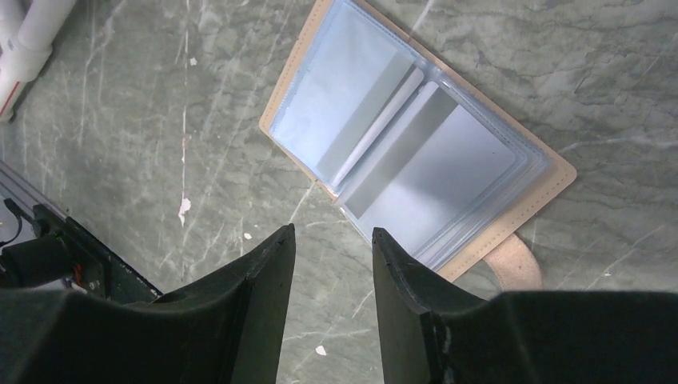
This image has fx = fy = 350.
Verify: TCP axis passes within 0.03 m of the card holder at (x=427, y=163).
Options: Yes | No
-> No
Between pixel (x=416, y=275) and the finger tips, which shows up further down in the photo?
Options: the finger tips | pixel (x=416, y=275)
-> pixel (x=416, y=275)
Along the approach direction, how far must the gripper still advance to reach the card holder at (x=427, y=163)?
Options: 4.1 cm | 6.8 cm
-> 4.1 cm
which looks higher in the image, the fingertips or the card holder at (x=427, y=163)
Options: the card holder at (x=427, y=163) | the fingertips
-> the card holder at (x=427, y=163)
